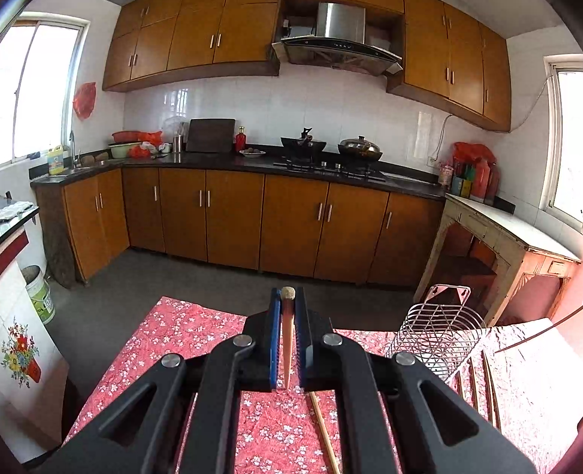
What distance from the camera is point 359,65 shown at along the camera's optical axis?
4.204ft

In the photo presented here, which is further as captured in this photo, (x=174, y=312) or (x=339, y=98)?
(x=339, y=98)

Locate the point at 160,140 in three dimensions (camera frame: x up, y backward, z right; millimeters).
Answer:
(848, -1697, -1150)

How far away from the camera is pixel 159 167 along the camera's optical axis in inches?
52.09

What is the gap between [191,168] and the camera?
1.31 metres

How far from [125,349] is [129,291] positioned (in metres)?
1.17

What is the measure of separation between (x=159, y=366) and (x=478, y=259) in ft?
5.56

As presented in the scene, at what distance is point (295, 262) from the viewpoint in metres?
1.52

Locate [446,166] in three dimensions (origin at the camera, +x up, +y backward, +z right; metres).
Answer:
(0.588, -1.580, 1.298)

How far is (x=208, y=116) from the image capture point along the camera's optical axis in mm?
1686

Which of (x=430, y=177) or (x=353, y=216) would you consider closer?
(x=353, y=216)

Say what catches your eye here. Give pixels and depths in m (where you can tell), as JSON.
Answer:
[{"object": "wire utensil basket", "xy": [436, 338]}, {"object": "paint bucket", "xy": [40, 293]}, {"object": "red floral tablecloth", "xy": [183, 331], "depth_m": 0.348}, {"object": "bamboo chopstick", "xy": [288, 331]}]

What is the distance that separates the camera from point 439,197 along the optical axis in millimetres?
1251

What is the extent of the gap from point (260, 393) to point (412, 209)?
1359 millimetres

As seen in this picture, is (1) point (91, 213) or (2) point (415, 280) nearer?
(1) point (91, 213)

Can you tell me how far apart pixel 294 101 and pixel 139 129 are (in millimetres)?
1506

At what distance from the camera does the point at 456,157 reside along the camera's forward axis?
1.52 m

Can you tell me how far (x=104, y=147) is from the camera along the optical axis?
1.55 meters
